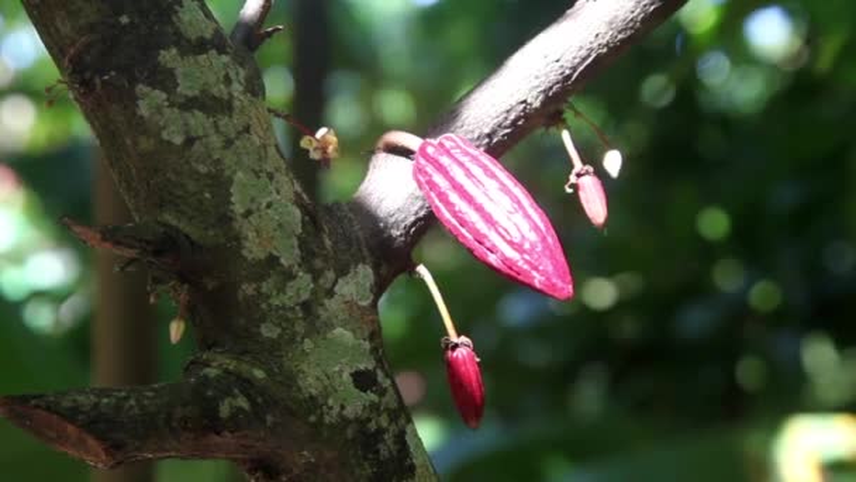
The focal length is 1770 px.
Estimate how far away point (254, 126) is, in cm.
55.2
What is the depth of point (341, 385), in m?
0.542
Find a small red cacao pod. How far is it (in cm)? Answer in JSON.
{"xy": [492, 214], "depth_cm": 60.9}
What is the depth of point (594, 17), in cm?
59.4
